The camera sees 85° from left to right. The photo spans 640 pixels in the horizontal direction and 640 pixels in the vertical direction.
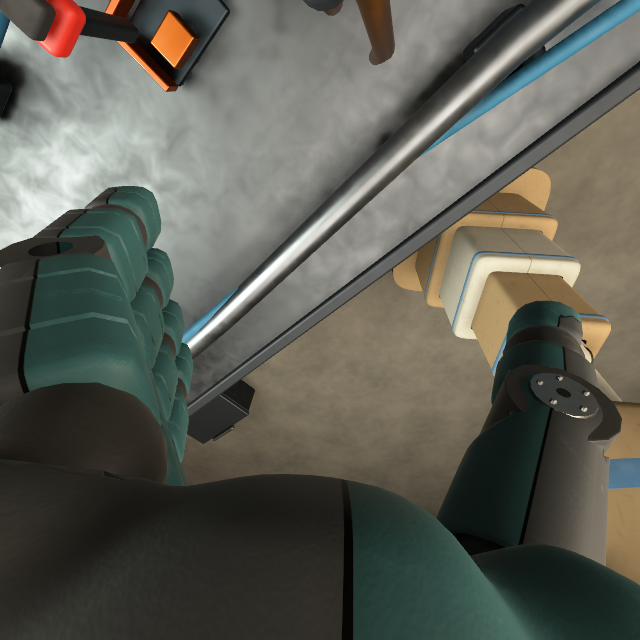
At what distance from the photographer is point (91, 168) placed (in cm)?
72.6

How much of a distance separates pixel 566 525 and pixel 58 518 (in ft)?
0.30

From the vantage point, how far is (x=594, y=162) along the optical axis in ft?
4.37

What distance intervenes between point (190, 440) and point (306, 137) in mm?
2442

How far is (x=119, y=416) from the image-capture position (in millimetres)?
50

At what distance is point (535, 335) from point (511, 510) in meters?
0.09

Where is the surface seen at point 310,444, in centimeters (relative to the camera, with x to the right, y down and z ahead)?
(-6.7, 88.3, 247.0)

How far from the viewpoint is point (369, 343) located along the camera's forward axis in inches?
75.38

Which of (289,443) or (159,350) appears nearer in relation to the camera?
(159,350)

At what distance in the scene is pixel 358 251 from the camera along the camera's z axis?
784 mm

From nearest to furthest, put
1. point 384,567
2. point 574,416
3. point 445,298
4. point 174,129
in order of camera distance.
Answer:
1. point 384,567
2. point 574,416
3. point 174,129
4. point 445,298

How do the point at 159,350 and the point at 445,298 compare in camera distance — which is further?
the point at 445,298

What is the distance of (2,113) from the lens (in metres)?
0.68

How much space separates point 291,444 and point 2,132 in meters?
2.23

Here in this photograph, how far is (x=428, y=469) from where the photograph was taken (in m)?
2.53

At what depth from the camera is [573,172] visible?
1.36 metres

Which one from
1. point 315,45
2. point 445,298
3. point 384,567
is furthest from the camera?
point 445,298

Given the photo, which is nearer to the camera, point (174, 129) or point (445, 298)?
point (174, 129)

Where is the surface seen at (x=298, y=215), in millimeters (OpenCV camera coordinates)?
(-46, -225, 748)

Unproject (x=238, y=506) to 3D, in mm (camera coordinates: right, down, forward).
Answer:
(-8, 17, 32)

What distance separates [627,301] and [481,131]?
5.138 feet

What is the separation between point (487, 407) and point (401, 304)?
938 mm

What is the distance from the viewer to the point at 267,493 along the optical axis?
35 millimetres
